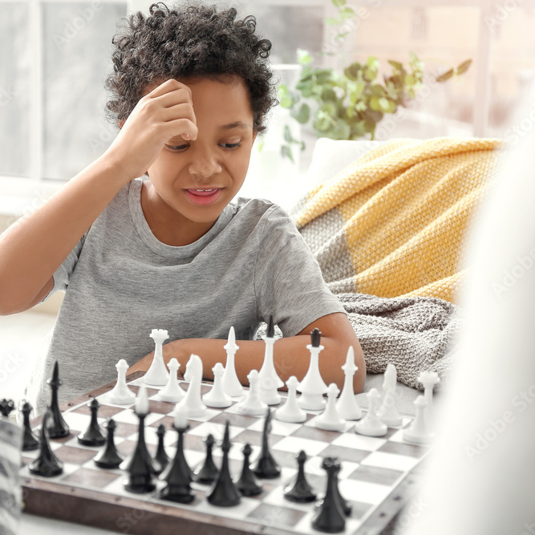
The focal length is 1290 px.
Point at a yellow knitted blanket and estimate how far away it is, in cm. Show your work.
Pixel: (398, 216)
Edges: (321, 266), (500, 146)
Size in the image = √((500 − 321)² + (266 − 146)²) = 216 px
Actual size ≈ 34.9 cm
Distance from the camera = focal length × actual size ÷ size in the image = 1290 × 34.9 ÷ 216 = 208.4 cm
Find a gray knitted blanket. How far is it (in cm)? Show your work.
Pixel: (403, 334)
Edges: (263, 326), (451, 345)
Size in the image = √((451 − 263)² + (345 − 326)²) = 189 px
Actual size ≈ 26.2 cm
Distance from the camera = focal length × actual size ÷ size in the image = 1290 × 26.2 ÷ 189 = 178.8 cm
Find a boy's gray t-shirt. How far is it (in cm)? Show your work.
Pixel: (176, 289)
Edges: (55, 325), (310, 253)
Size in the image = √((310 − 55)² + (325 − 253)²) = 265 px
Actual size ≈ 34.6 cm
Distance from the camera = focal length × actual size ÷ size in the image = 1290 × 34.6 ÷ 265 = 168.4 cm
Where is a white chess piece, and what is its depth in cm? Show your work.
Pixel: (348, 390)
Edges: (349, 346), (349, 419)
Size in the image = 419 − 346 = 73 px
Actual size ≈ 7.9 cm
Distance from the camera = focal length × actual size ÷ size in the image = 1290 × 7.9 ÷ 73 = 139.6 cm
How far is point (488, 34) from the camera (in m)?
2.843
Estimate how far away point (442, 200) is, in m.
2.078
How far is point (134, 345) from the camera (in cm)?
166.1
